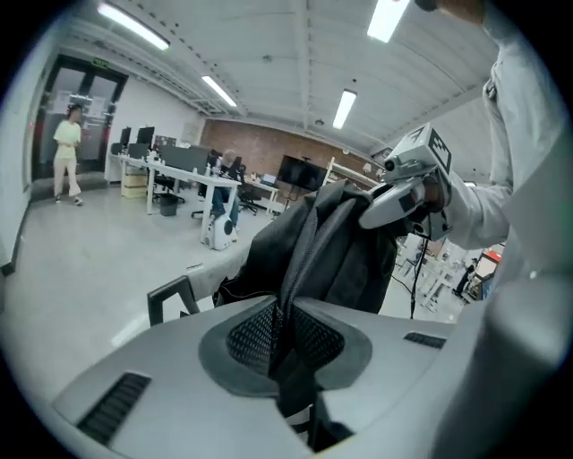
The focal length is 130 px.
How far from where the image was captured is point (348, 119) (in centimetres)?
229.6

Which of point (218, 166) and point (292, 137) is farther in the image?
point (292, 137)

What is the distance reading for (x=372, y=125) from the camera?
2.094 metres

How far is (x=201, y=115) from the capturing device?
3.273 metres

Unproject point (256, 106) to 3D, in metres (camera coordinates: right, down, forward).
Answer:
(-0.724, -3.427, 2.889)

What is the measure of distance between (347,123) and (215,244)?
3.598 metres

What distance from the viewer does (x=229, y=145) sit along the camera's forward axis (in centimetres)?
371.1

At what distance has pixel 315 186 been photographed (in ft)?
11.059

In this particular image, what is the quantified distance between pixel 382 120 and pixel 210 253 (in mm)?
3631

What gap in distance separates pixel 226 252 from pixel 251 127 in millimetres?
3976

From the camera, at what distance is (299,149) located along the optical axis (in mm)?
3525

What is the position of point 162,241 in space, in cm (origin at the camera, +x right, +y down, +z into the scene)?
(-130.8, 11.5, 118.0)

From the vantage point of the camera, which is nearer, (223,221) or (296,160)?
(223,221)

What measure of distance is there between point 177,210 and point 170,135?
111.54 inches

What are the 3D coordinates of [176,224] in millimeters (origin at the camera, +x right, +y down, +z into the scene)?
(-1470, -90, 1593)

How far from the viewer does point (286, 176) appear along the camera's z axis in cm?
339.5

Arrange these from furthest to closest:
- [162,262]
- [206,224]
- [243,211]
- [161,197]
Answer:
1. [243,211]
2. [161,197]
3. [206,224]
4. [162,262]

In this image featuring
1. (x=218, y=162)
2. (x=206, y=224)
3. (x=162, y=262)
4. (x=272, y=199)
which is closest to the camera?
(x=162, y=262)

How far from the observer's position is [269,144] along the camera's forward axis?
358.1 cm

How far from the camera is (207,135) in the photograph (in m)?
3.691

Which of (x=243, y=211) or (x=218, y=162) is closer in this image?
(x=218, y=162)

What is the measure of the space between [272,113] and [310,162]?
1816mm

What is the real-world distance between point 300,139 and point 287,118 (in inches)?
28.02
